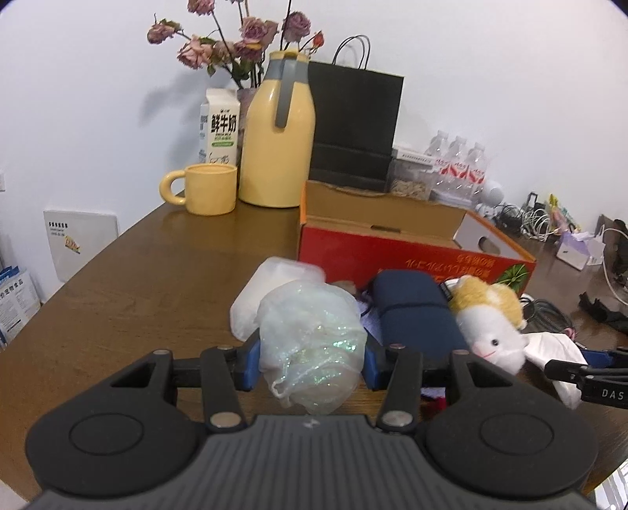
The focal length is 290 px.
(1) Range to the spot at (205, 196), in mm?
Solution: Roughly 464 millimetres.
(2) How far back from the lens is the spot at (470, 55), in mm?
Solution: Roughly 591 millimetres.
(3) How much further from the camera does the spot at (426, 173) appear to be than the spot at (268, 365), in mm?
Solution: Roughly 511 millimetres.
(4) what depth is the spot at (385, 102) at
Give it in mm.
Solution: Roughly 584 millimetres.
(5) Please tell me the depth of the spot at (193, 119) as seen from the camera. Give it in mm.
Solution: Roughly 698 millimetres.
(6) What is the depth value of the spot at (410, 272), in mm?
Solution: Roughly 291 millimetres.
